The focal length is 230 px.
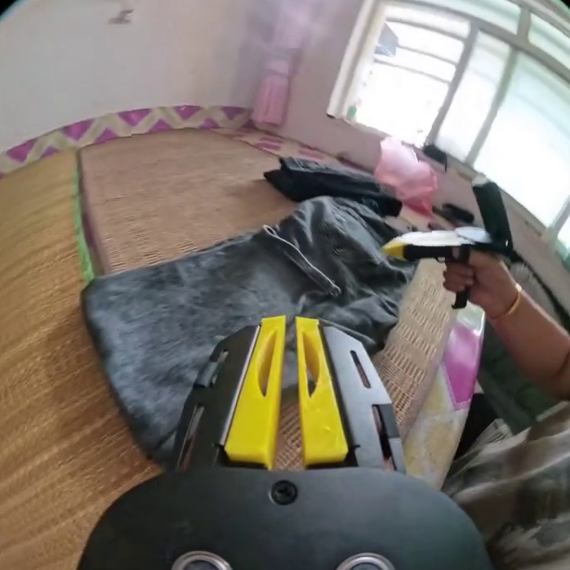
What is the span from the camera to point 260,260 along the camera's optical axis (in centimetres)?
45.5

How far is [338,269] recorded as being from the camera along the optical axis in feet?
1.66

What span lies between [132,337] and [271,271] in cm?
26.7

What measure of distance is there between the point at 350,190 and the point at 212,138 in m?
1.24

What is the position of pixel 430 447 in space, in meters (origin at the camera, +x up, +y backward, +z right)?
(-0.261, -0.272, 0.245)

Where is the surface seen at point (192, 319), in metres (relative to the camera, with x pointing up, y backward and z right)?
(-0.048, -0.322, -0.137)

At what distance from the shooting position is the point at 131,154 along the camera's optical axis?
1003mm

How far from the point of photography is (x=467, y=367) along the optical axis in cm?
41.8

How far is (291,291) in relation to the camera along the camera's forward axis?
42.3 cm

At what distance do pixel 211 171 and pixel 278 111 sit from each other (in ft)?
4.86

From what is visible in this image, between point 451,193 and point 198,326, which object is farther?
point 451,193

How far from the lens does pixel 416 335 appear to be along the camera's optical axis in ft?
1.49

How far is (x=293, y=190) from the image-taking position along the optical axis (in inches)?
31.86

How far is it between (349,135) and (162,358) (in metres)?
2.03

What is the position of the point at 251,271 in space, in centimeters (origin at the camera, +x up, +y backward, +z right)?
(2.6, -42.5, -6.1)

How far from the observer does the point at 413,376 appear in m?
0.37

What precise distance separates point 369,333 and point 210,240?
40.9 cm

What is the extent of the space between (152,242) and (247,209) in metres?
0.31

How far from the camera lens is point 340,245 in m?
0.56

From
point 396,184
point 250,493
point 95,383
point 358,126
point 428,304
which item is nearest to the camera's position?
point 250,493

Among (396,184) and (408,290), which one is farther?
(396,184)

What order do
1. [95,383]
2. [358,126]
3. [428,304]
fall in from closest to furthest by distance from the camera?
1. [95,383]
2. [428,304]
3. [358,126]

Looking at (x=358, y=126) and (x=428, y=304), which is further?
(x=358, y=126)
